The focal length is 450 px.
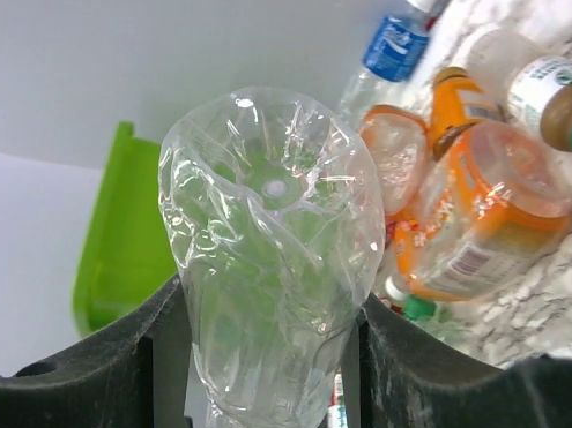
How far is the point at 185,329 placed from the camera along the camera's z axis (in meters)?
0.119

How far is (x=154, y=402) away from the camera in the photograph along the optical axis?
0.089m

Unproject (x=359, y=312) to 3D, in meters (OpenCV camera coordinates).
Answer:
(0.017, 0.023, 0.107)

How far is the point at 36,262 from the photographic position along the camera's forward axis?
853mm

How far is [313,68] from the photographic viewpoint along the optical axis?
705 mm

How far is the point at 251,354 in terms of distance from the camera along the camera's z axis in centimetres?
12.8

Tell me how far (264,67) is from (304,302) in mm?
639

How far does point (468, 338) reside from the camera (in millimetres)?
412

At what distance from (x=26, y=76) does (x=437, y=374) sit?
860 millimetres

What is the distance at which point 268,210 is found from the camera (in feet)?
0.401

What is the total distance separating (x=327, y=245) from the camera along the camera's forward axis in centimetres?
12.3

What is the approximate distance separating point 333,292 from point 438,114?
1.116 ft

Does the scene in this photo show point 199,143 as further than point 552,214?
No

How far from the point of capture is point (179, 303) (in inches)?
4.58

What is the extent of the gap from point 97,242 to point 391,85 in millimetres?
465

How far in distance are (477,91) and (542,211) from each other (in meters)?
0.160

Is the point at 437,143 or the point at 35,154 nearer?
the point at 437,143

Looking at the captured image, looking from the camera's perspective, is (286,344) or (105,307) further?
(105,307)

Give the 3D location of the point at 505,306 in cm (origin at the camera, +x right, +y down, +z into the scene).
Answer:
(18.4, 7.7, 37.4)

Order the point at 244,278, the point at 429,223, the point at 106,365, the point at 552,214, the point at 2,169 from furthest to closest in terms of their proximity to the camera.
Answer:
the point at 2,169 > the point at 429,223 > the point at 552,214 > the point at 244,278 > the point at 106,365

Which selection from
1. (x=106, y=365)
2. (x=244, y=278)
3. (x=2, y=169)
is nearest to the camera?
(x=106, y=365)

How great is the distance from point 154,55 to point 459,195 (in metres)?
0.541

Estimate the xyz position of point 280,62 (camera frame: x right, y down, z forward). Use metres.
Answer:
(-0.009, -0.232, 0.699)
